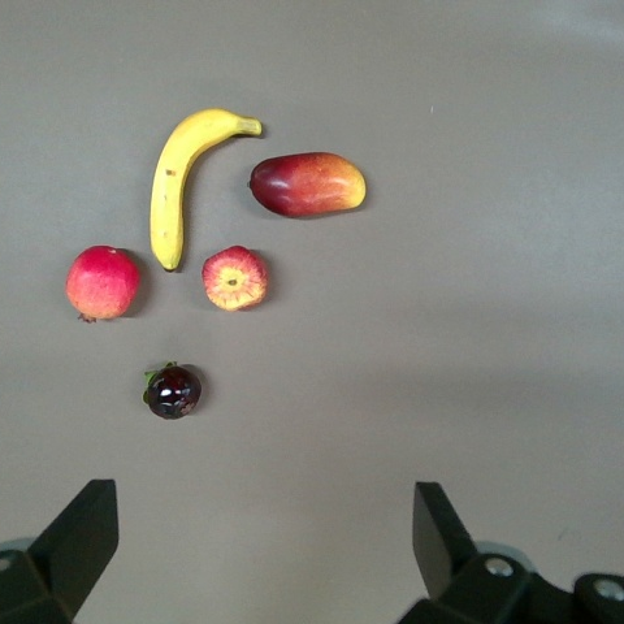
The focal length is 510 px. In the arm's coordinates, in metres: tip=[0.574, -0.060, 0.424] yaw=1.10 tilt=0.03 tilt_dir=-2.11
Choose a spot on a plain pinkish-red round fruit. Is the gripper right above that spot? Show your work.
Plain pinkish-red round fruit: at (103, 278)
Going straight down, the gripper lands at: (301, 339)
Offset right in the image ≈ -0.205 m
Offset up in the image ≈ 0.075 m
Image right, in the arm's axes = (cos(yaw), sin(yaw)) = (cos(1.10), sin(1.10)) = (0.454, 0.891)
Image up, in the arm's axes = (-sin(yaw), cos(yaw)) = (-0.891, 0.454)
Move = offset right * image right + offset up * image up = -0.205 * (0.454, 0.891) + 0.075 * (-0.891, 0.454) = (-0.160, -0.149) m
New position = tip + move = (0.574, -0.060) + (-0.160, -0.149) = (0.414, -0.209) m
Length of the move = sqrt((-0.160)^2 + (-0.149)^2) = 0.219 m
Lined up (within 0.02 m)? 0.219 >= 0.02, so no
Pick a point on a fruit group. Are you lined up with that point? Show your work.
Fruit group: at (313, 182)
Going straight down, the gripper lands at: (301, 339)
Offset right in the image ≈ 0.017 m
Offset up in the image ≈ 0.169 m
Image right, in the arm's axes = (cos(yaw), sin(yaw)) = (cos(1.10), sin(1.10)) = (0.454, 0.891)
Image up, in the arm's axes = (-sin(yaw), cos(yaw)) = (-0.891, 0.454)
Move = offset right * image right + offset up * image up = 0.017 * (0.454, 0.891) + 0.169 * (-0.891, 0.454) = (-0.143, 0.092) m
New position = tip + move = (0.574, -0.060) + (-0.143, 0.092) = (0.431, 0.032) m
Length of the move = sqrt((-0.143)^2 + 0.092^2) = 0.170 m
Lined up (within 0.02 m)? 0.170 >= 0.02, so no
